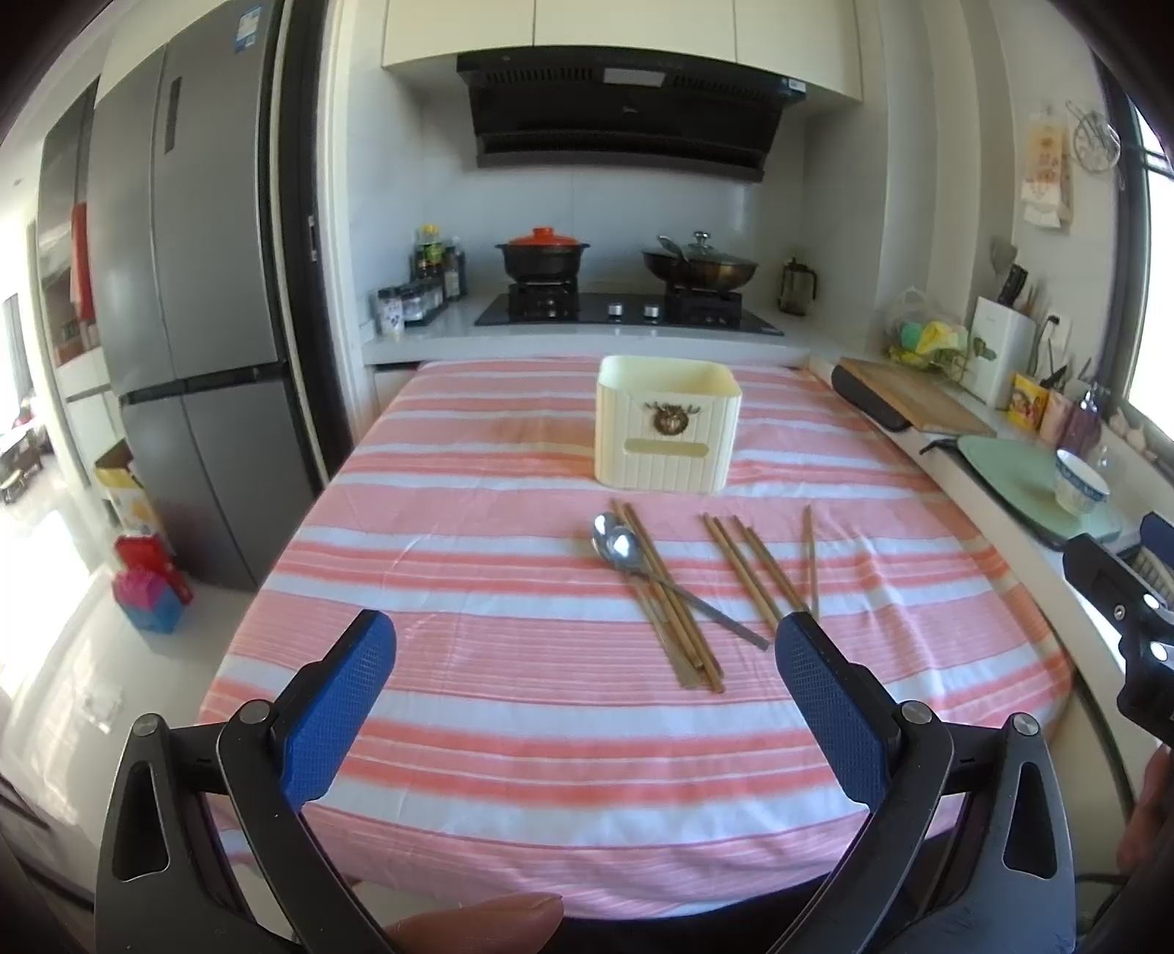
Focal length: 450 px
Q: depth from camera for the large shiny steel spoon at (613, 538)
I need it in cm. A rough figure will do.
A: 41cm.
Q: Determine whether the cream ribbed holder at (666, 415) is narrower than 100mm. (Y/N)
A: N.
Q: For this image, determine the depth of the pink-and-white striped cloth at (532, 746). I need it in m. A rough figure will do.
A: 0.27m.
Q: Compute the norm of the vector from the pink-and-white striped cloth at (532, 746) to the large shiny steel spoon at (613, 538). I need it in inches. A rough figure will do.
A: 8in.
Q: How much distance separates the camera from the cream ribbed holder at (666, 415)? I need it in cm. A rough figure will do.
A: 48cm.
